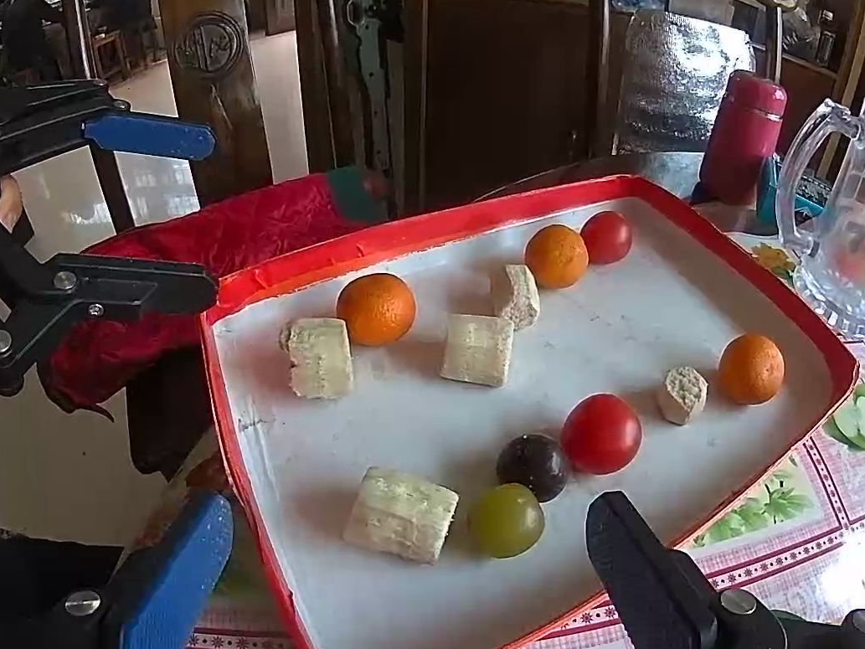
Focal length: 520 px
Input: From this photo, how wide is the green round fruit located at (507, 522)?
A: 2.5 cm
B: 5.2 cm
Output: A: 2.5 cm
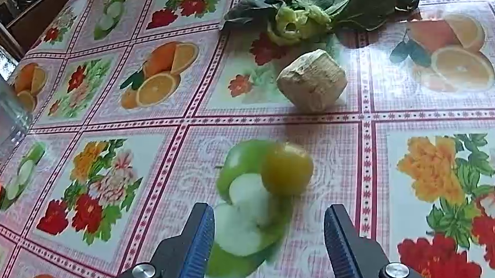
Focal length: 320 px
Input: From this photo, how wide is the small yellow-green round fruit located at (287, 167)?
Output: 2.5 cm.
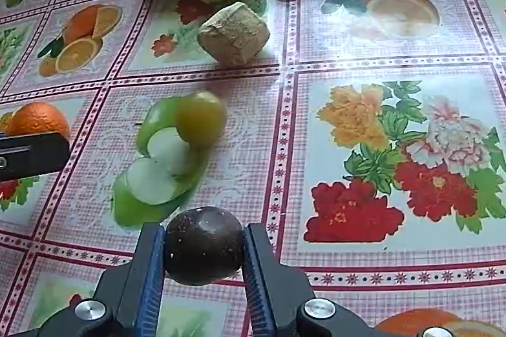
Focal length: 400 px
Input: From this photo, how wide is the green fruit located at (202, 111)?
A: 4.6 cm
B: 2.5 cm
C: 8.4 cm
Output: B: 2.5 cm
